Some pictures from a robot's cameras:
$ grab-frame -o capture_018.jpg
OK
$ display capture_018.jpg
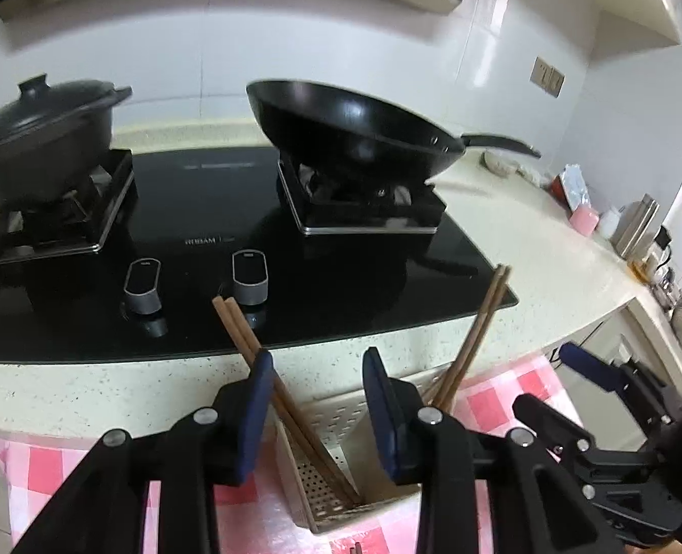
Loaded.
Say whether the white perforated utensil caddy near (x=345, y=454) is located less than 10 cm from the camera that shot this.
No
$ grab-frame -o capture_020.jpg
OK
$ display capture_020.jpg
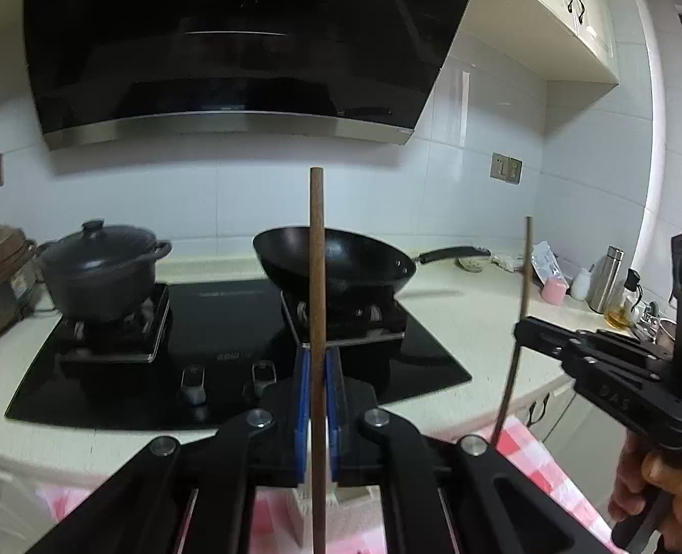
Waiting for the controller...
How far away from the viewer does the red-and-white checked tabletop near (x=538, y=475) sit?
Approximately 39.2 cm.
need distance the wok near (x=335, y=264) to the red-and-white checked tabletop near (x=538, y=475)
My estimate is 61.2 cm.
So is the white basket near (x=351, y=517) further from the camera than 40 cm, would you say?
No
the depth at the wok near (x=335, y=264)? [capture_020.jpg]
Its depth is about 69.9 cm.
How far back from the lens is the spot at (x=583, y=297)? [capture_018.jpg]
Roughly 45.9 cm.
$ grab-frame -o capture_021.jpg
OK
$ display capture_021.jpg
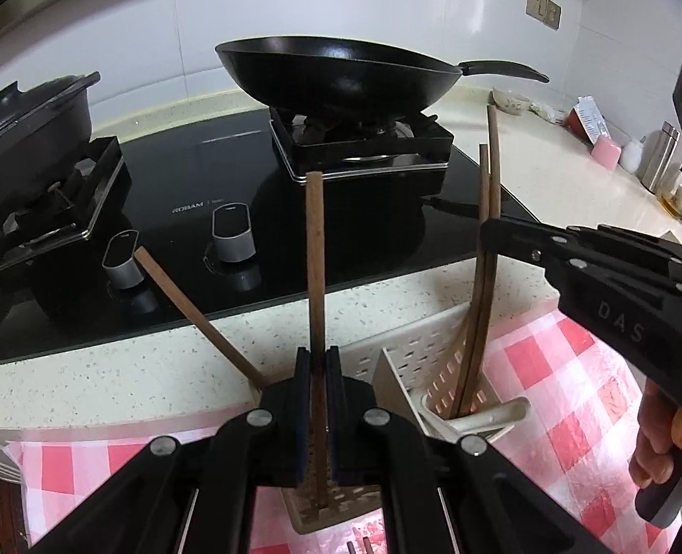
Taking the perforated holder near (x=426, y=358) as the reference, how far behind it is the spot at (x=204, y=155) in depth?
My estimate is 17.6 cm.
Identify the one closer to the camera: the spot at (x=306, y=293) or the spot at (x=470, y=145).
the spot at (x=306, y=293)
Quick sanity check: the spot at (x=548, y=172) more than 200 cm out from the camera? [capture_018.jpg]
No
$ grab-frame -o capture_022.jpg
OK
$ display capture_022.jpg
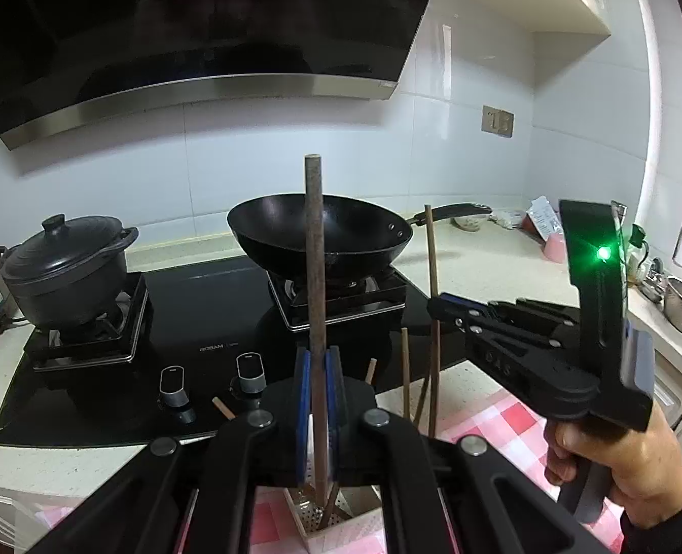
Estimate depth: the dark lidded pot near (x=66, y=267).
Maybe 29.4 cm.
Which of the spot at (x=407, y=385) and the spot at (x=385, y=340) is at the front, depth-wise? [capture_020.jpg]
It's the spot at (x=407, y=385).
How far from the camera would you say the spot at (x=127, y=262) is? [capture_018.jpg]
The camera is 29.2 cm from the spot at (x=127, y=262).
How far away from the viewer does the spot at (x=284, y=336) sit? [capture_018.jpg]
Its depth is about 27.6 cm.
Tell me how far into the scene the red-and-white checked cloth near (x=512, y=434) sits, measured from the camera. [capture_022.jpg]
About 41.5 cm from the camera.
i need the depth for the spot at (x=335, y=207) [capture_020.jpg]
85.5 cm or so.
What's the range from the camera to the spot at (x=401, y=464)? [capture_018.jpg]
Looks like 6.9 cm.
